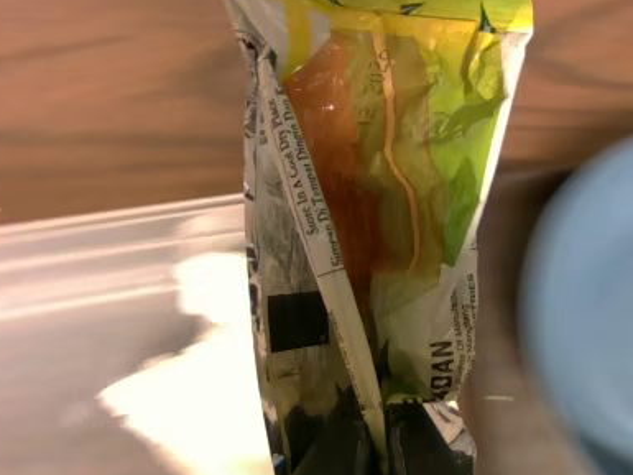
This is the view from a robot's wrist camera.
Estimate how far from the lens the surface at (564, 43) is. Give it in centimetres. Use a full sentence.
The camera sees the surface at (564, 43) at a depth of 31.4 centimetres.
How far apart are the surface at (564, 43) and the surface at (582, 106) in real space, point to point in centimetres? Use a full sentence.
The Euclidean distance from the surface at (564, 43) to the surface at (582, 106) measures 4.4 centimetres.
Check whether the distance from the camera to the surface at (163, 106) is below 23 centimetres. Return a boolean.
false
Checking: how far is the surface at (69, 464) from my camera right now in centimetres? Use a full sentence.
The estimated depth of the surface at (69, 464) from the camera is 27.3 centimetres.
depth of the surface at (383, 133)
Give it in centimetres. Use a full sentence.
The distance from the camera to the surface at (383, 133) is 8.8 centimetres.
